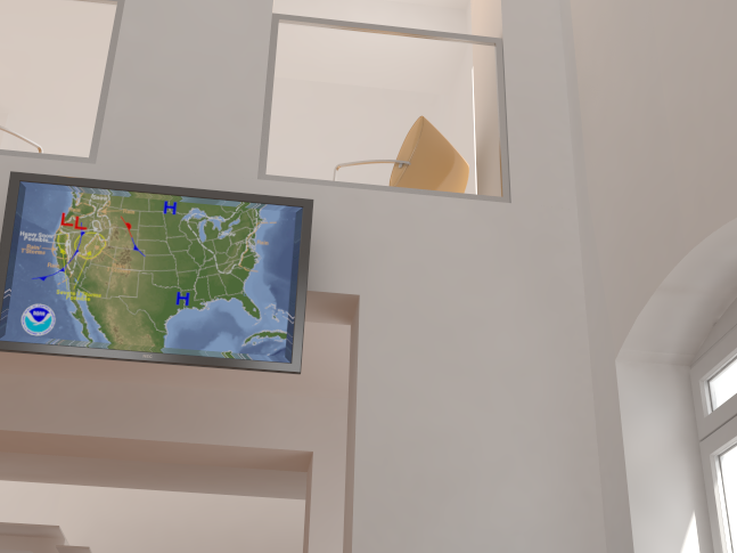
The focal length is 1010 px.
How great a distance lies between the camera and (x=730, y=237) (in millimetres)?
3708

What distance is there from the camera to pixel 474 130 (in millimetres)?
5419

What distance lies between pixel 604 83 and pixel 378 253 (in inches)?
54.8

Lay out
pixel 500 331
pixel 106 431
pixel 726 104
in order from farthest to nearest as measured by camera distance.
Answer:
pixel 106 431 → pixel 500 331 → pixel 726 104

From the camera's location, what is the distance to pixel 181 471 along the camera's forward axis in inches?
349

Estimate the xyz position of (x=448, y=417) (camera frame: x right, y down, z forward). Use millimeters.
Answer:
(363, 644, 4617)

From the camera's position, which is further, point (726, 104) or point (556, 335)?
point (556, 335)

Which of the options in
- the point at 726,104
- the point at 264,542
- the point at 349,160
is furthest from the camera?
the point at 264,542

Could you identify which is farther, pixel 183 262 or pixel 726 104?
pixel 183 262

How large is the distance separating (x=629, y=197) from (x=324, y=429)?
328 cm

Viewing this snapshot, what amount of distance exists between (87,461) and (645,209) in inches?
235

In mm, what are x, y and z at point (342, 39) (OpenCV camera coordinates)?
(-145, -1311, 5580)

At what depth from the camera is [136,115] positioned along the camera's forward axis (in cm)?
514

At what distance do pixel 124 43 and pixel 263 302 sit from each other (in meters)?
1.74

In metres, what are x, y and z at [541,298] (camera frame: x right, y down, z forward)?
(0.85, 0.11, 4.97)

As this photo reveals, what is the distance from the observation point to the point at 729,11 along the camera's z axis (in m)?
3.68

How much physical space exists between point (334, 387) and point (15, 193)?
303 cm

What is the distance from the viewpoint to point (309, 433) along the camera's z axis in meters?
7.05

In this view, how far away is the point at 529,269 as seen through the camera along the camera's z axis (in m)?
5.04

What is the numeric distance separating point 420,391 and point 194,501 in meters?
6.61

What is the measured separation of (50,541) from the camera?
963 cm

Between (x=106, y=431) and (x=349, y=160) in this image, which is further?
(x=106, y=431)

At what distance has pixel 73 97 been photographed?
203 inches
